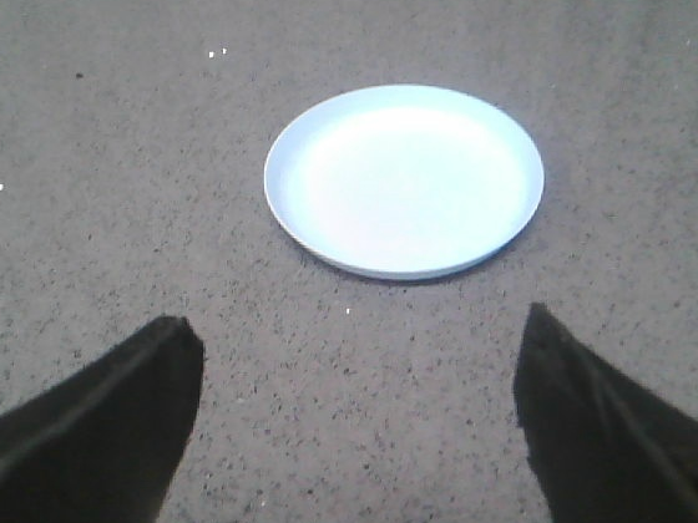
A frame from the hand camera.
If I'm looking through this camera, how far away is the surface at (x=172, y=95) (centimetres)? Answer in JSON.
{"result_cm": 50.1}

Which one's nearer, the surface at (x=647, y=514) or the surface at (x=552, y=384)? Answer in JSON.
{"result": "surface at (x=647, y=514)"}

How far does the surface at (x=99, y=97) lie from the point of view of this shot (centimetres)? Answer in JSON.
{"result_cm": 50.5}

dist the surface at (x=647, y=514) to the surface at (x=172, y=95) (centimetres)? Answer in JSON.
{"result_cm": 49.3}

